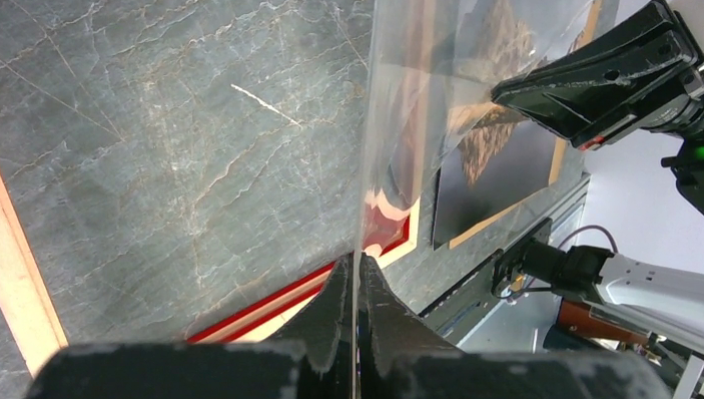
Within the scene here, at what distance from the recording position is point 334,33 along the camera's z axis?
33.0cm

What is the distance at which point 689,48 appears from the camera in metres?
0.280

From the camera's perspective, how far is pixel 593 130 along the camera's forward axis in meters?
0.335

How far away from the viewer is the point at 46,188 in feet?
0.751

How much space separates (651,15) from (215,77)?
0.972ft

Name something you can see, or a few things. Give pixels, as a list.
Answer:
- clear sheet (452, 85)

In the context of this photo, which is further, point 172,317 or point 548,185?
point 548,185

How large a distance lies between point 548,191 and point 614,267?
181 millimetres

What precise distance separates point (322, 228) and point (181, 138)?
0.502 ft

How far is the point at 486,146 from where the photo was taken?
0.535m

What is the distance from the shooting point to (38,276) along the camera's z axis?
237mm

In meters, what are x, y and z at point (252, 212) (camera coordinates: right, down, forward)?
(-0.074, 0.009, 0.327)

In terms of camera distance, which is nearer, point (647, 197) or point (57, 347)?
point (57, 347)

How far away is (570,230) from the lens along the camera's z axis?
36.70 inches

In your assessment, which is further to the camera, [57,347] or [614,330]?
[614,330]

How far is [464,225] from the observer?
56.8 cm

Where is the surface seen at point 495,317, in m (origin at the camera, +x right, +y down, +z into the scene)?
(0.257, 0.211, 0.765)

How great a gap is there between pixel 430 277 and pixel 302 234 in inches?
9.59
